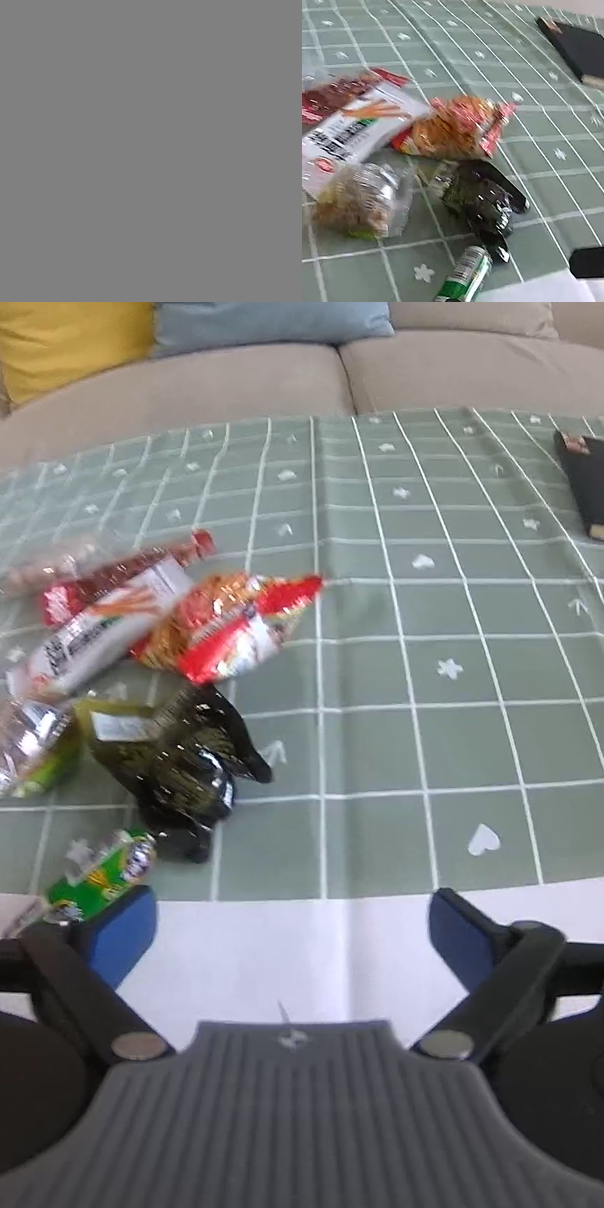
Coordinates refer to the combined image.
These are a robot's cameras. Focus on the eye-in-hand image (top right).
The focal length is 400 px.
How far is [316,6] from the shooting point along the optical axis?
555mm

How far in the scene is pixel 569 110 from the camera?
1.568ft

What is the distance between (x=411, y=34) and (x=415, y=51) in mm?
49

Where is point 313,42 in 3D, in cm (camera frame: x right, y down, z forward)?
(-16.9, -14.3, 46.5)

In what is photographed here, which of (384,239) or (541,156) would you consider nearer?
(384,239)

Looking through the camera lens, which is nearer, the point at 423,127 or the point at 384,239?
the point at 384,239

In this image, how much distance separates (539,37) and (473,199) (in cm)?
43.9

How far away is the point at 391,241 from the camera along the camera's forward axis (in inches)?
10.76

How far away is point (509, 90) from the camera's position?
1.558 feet

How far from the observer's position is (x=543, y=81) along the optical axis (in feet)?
1.70

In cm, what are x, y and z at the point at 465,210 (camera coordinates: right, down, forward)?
(0.9, 4.2, 28.6)

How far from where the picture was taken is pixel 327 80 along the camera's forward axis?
14.51 inches

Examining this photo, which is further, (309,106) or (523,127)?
(523,127)

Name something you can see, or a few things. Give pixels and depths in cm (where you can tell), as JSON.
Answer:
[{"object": "green checked cloth", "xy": [370, 36], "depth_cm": 50.3}, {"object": "red-orange chip bag", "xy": [454, 126], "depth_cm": 32.0}, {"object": "white carrot-stick packet", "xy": [354, 131], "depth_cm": 32.8}, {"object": "clear nut bag", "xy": [365, 200]}, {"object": "green sausage stick", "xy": [457, 295]}, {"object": "dark seaweed packet", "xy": [486, 200], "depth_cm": 28.6}]

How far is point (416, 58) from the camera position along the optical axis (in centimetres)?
47.9

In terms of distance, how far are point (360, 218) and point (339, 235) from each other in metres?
0.03

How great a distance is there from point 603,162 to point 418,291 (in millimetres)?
268

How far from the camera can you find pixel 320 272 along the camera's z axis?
23.9cm
